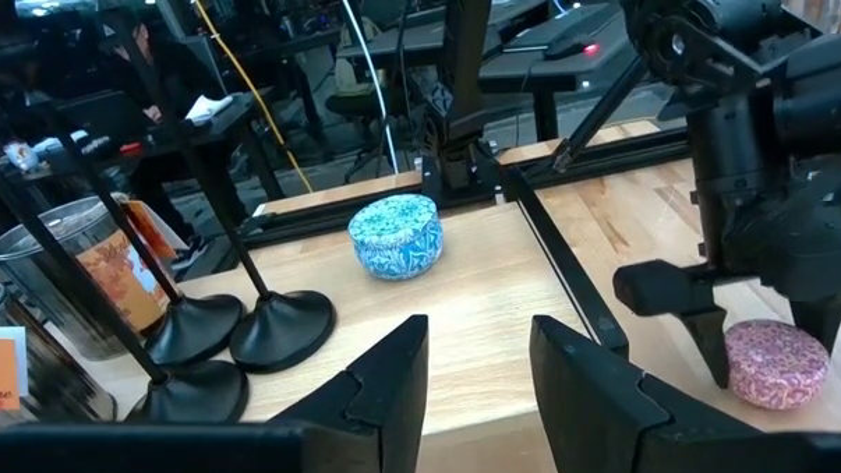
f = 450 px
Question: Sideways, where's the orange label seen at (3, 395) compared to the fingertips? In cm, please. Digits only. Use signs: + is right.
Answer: -19.6

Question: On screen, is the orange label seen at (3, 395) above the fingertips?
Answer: No.

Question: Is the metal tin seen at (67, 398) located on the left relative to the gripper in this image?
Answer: Yes.

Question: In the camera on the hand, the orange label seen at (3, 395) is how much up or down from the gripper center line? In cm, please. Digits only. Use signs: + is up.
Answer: -6.6

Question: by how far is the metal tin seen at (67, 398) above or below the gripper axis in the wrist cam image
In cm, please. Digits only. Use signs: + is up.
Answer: -9.5

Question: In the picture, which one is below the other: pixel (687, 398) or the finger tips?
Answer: Pixel (687, 398).

